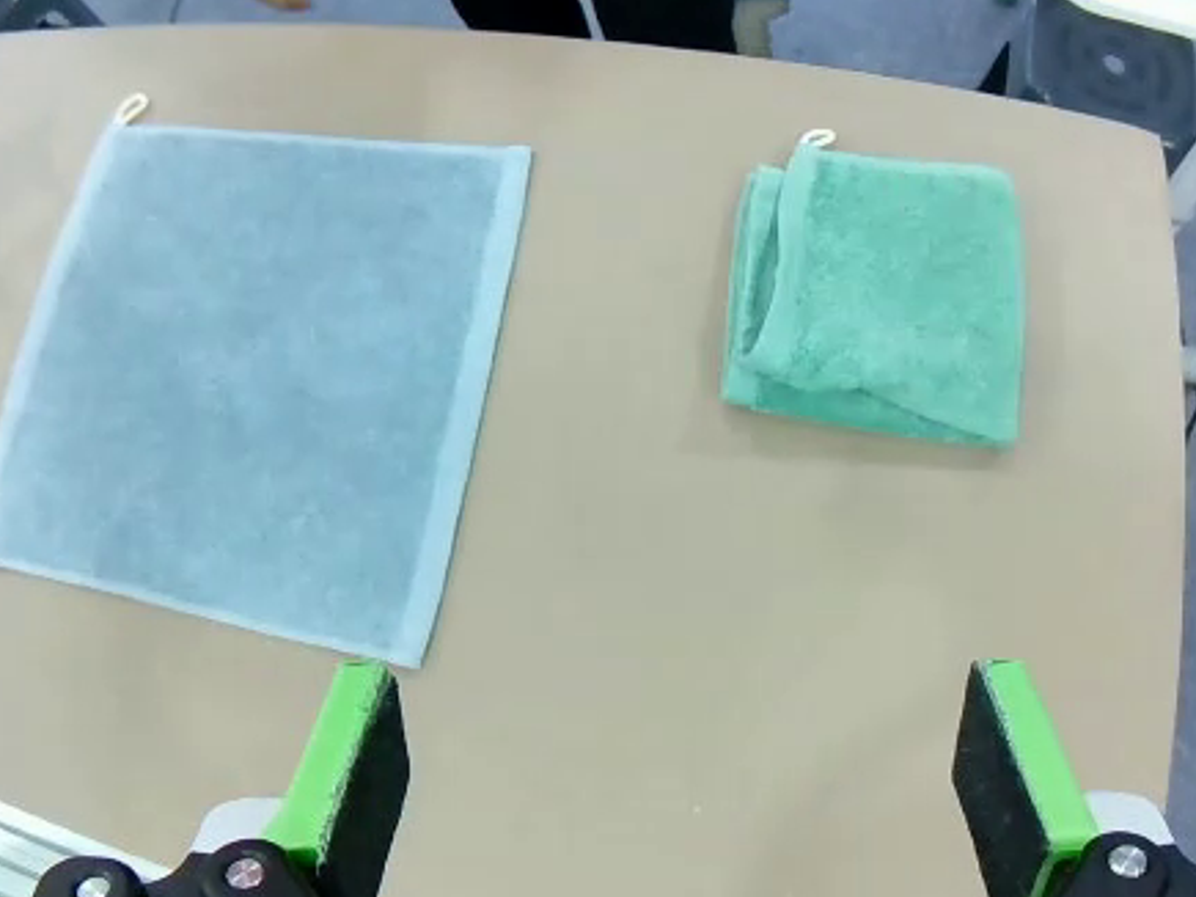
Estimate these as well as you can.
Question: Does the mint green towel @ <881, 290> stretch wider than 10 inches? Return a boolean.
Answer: False

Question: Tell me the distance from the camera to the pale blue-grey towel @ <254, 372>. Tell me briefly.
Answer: Close to 23.6 inches.

